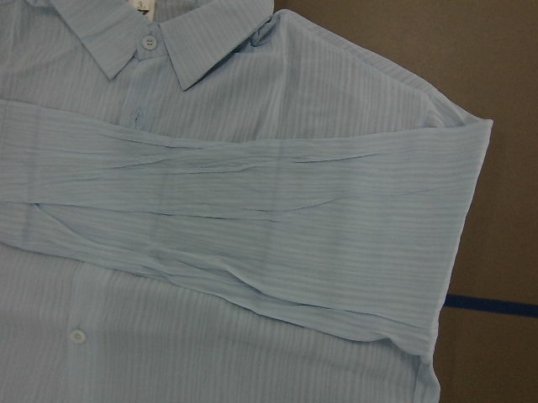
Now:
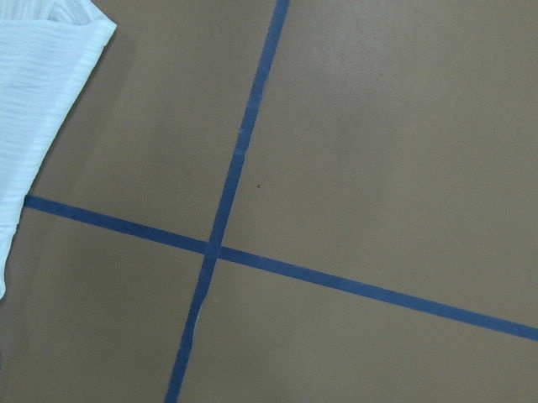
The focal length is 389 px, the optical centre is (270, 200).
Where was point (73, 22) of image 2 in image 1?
[446, 125]
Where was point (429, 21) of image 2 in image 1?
out of view
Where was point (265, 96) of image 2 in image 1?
out of view
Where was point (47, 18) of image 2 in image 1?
[423, 125]
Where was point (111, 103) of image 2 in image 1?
[497, 194]
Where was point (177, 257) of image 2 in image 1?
out of view
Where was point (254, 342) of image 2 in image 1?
out of view
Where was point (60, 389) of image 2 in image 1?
out of view
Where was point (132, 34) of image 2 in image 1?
[501, 127]
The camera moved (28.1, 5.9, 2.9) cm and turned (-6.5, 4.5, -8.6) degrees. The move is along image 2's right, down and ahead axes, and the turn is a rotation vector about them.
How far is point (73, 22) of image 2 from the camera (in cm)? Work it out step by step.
Same point in image 1: (446, 125)
Lens distortion: small
Without the rotation = (446, 125) rotated by (6.5, -4.5, 8.6) degrees = (427, 107)
Shift in x = 427 - 73 = 354 px
Pixels from centre = 427 - 270 = 157 px
Depth = (focal length * move right - pixels from centre * move ahead) / shift = (389 * 28.1 - 157 * 2.9) / 354 = (10930.9 - 455.3) / 354 = 10475.6 / 354 = 29.6 cm
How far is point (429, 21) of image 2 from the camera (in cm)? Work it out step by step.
Same point in image 1: out of view, so can't triangulate
Depth ≈ 30.7 cm
